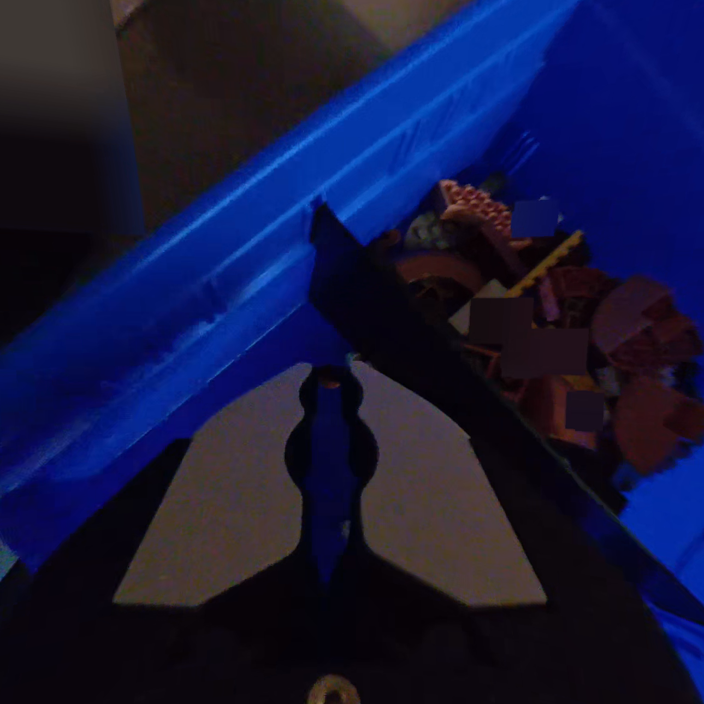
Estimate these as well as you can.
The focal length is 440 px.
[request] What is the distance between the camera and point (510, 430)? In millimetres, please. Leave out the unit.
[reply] 155
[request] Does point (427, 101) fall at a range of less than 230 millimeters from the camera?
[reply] yes
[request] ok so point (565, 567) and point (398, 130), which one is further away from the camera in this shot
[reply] point (398, 130)
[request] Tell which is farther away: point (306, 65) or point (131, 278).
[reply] point (306, 65)
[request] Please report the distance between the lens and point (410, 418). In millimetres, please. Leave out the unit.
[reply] 100
